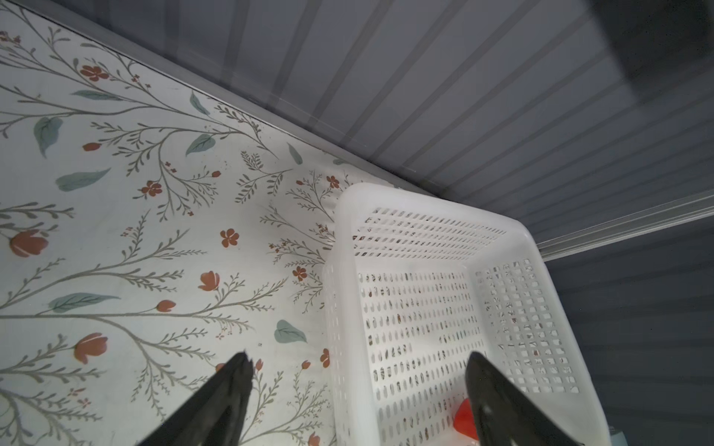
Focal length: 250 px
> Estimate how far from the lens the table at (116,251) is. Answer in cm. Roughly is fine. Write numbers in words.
Eighteen centimetres.
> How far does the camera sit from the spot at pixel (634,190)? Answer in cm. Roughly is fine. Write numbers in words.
Forty-nine centimetres.
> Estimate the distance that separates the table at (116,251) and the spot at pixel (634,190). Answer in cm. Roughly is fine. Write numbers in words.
Seventy-eight centimetres.
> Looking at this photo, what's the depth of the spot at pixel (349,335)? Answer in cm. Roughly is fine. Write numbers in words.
Fifteen centimetres.
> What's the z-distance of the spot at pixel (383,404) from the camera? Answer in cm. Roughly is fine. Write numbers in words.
Twenty-five centimetres.
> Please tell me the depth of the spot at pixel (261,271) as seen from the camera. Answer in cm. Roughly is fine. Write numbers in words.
Twenty-four centimetres.
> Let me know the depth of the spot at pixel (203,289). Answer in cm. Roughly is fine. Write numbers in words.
Twenty-one centimetres.
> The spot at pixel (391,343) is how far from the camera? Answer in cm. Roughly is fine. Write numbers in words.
Twenty-nine centimetres.
